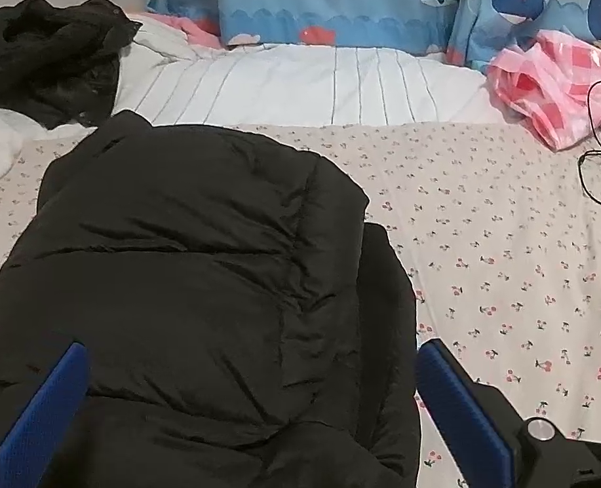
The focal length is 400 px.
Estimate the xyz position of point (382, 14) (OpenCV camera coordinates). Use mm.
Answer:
(247, -633, 986)

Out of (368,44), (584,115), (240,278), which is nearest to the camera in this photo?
(240,278)

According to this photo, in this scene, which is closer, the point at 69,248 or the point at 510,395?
the point at 69,248

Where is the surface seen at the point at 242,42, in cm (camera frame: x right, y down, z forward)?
(-14.7, -55.4, 100.7)

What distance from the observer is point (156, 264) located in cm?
22.2

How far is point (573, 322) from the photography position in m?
0.35

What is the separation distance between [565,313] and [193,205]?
38.9cm

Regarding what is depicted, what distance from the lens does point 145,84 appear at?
81.1 centimetres

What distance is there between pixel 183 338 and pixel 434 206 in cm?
43.1

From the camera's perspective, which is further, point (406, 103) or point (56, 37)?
point (406, 103)

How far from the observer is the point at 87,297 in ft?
0.65

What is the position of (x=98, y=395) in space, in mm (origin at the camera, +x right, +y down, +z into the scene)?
(-89, 71, 158)

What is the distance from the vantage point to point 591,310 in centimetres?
36.0

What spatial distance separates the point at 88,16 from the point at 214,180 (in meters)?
0.70

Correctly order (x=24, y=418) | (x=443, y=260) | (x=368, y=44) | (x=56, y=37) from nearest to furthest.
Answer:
(x=24, y=418)
(x=443, y=260)
(x=56, y=37)
(x=368, y=44)

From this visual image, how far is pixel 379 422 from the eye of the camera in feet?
0.76

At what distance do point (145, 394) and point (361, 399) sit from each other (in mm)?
135

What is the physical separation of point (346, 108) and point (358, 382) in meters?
0.64

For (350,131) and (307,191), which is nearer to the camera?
(307,191)

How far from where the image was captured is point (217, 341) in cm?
19.4

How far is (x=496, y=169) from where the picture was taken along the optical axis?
61.8cm

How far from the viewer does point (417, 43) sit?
3.372 feet

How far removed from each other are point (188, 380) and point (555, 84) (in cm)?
92.4
